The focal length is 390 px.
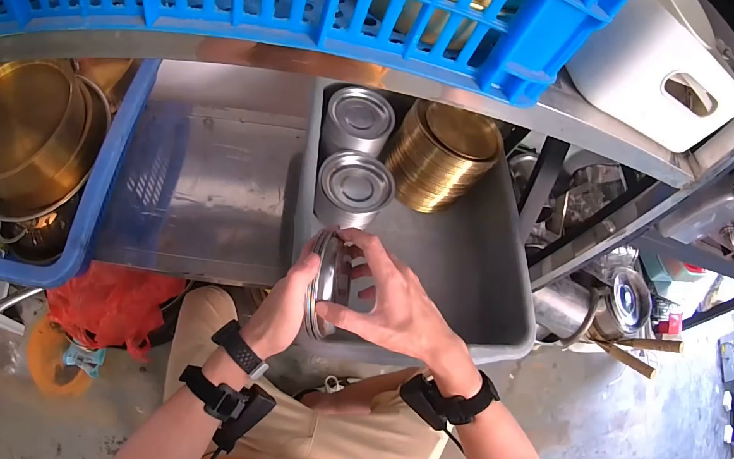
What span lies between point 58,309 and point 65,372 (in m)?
0.363

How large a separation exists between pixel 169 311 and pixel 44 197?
0.487 metres

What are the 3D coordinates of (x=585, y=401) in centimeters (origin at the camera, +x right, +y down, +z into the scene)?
(89.3, 67.7, 127.1)

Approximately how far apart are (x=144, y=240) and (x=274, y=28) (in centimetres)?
56.4

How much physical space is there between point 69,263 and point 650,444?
2212 mm

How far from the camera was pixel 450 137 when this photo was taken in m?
0.651

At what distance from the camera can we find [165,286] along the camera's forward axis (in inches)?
28.30

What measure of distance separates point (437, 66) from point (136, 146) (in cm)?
63.9

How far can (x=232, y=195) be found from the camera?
0.643m

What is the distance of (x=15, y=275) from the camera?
323 millimetres

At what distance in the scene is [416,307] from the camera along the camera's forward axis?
14.52 inches

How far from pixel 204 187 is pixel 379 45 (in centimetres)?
53.2

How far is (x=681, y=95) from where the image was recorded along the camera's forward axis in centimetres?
27.1

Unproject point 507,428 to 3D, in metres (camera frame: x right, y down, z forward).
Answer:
(0.148, 0.203, 0.343)

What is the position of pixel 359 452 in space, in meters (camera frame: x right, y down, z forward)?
(-0.006, 0.353, 0.542)

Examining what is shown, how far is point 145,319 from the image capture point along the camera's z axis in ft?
2.404

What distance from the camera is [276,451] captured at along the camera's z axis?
0.506 metres

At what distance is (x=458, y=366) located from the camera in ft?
1.157
